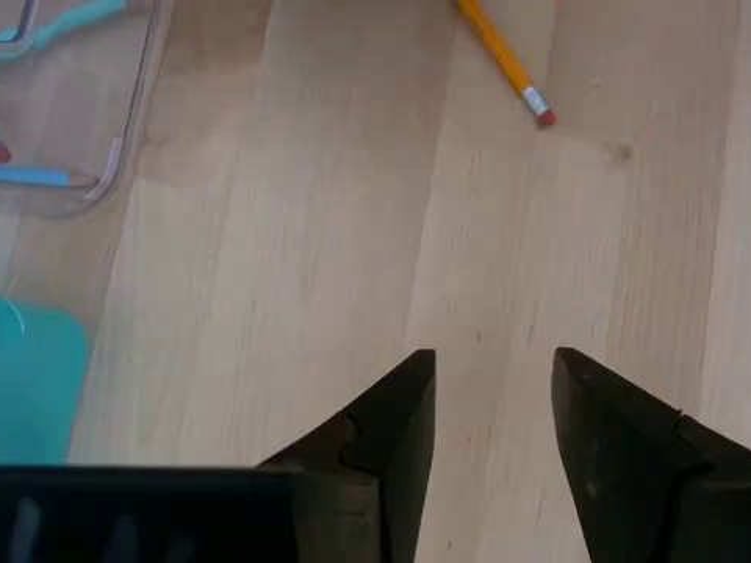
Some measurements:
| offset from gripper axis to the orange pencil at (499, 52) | 1.3cm right, 7.9cm up |
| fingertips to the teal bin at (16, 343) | 18.6cm |
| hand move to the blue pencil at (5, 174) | 21.8cm left, 2.5cm up, 14.0cm forward |
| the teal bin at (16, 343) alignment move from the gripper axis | 17.1cm left, 2.7cm down |
